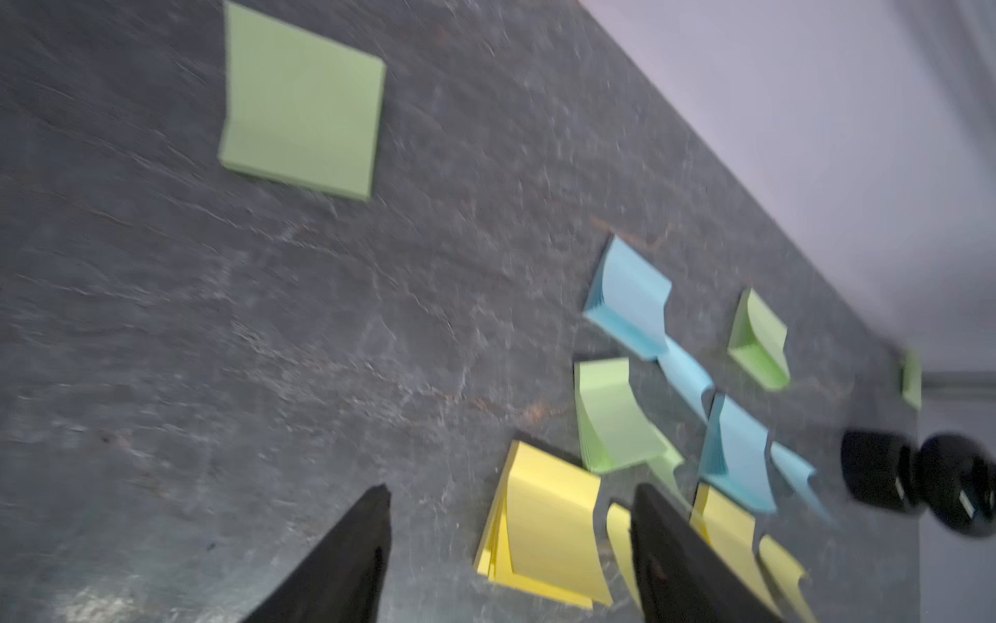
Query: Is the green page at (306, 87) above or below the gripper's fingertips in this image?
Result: Above.
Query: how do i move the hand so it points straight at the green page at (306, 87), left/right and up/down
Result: 11.6 centimetres left, 10.3 centimetres up.
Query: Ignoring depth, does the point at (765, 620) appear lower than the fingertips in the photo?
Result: Yes.
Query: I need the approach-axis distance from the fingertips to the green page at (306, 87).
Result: 17.8 centimetres.
